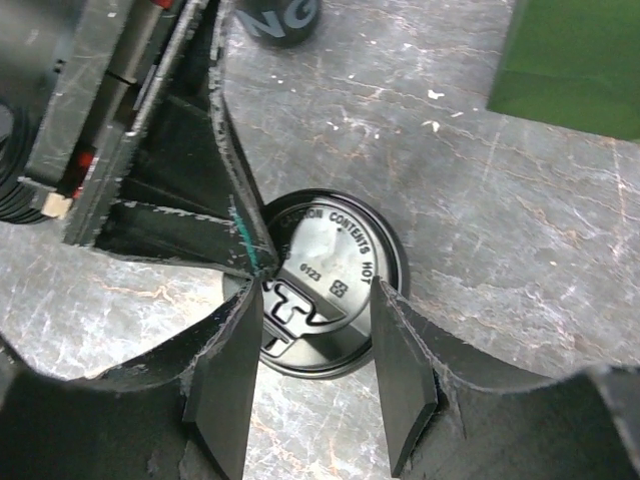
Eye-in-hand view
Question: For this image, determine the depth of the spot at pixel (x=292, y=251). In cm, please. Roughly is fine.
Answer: 20 cm.

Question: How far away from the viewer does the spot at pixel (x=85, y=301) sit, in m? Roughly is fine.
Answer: 0.33 m.

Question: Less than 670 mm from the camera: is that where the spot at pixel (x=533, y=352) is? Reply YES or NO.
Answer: YES.

